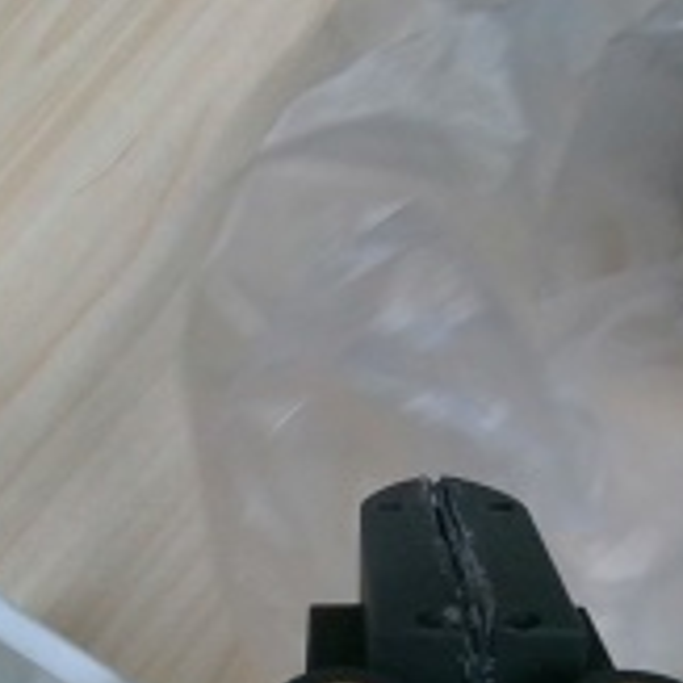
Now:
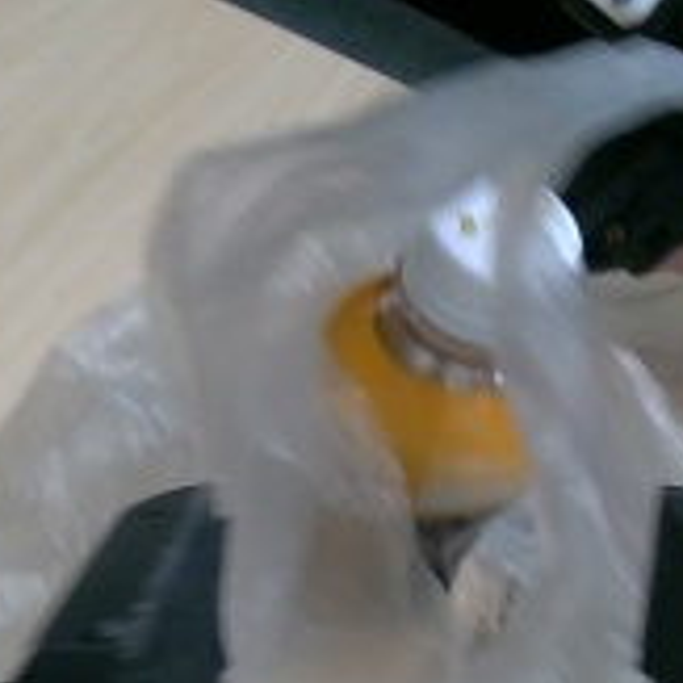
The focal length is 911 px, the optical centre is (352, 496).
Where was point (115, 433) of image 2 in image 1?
[421, 53]
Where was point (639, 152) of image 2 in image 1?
out of view
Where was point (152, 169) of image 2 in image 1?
out of view
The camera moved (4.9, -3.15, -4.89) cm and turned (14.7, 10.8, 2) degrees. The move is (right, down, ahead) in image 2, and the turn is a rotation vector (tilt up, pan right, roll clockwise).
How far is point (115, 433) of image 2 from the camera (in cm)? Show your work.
Same point in image 1: (421, 53)
Lens distortion: small
With the camera's turn undone = (421, 53) rotated by (-14.7, -10.8, -2) degrees = (239, 315)
Shift in x = 239 - 115 = 124 px
Pixels from centre = 239 - 352 = -113 px
Depth = (focal length × move right - pixels from centre × move ahead) / shift = (911 × 4.9 - (-113) × (-4.89)) / 124 = (4463.9 - 552.57) / 124 = 3911.33 / 124 = 31.5 cm
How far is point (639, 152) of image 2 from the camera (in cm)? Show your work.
Same point in image 1: out of view, so can't triangulate
Depth by eye ≈ 26.5 cm
